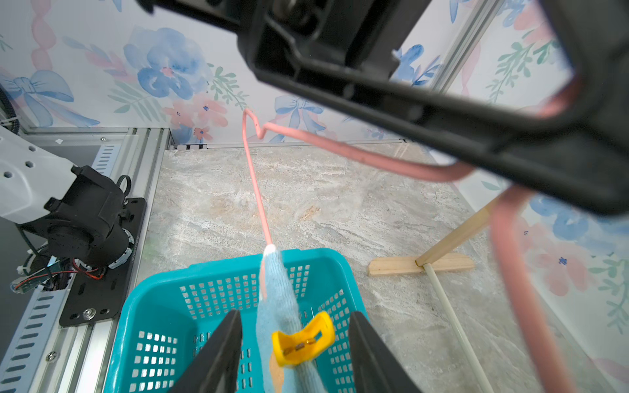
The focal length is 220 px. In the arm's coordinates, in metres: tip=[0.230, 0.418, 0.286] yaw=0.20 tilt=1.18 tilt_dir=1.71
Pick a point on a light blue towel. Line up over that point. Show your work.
Light blue towel: pixel (276, 289)
Where the gripper would land: (268, 374)
Gap right in the image ≈ -0.011 m, ignoring height (the point only appears right of the landing spot because of the viewpoint)
Gap up in the image ≈ 0.026 m
Image right, in the arm's axes = (cos(yaw), sin(yaw)) = (cos(0.20), sin(0.20)) = (0.980, 0.199)
Image up, in the arm's axes = (-sin(yaw), cos(yaw)) = (-0.199, 0.980)
Move = gap right × image right + gap up × image up = -0.011 × (0.980, 0.199) + 0.026 × (-0.199, 0.980) = (-0.016, 0.023) m
New position = tip + move = (0.230, 0.418) + (-0.016, 0.023) = (0.214, 0.441) m
Length of the move = √((-0.016)² + 0.023²) = 0.028 m
Lined up before the move (within 0.02 m)? 0.028 ≥ 0.02, so no
